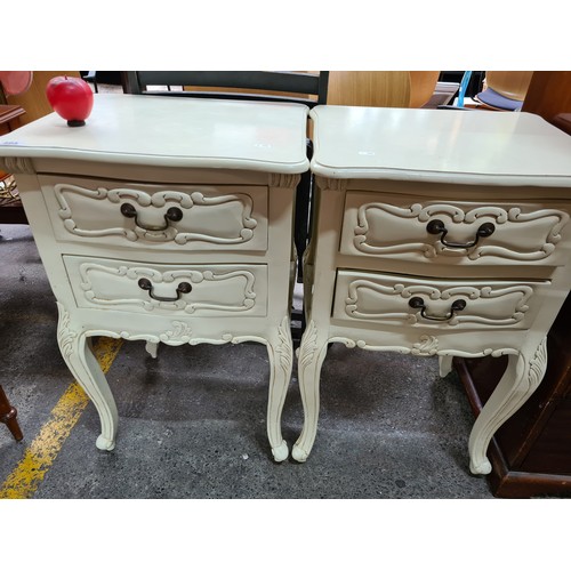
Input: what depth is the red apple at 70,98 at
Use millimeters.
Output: Around 842 millimeters.
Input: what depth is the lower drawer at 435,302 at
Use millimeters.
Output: Around 883 millimeters.
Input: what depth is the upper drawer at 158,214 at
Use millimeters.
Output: Around 823 millimeters.
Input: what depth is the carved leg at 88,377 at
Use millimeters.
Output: Around 1031 millimeters.
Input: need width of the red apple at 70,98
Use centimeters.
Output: Around 8 centimeters.
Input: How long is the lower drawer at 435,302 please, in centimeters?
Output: Around 32 centimeters.
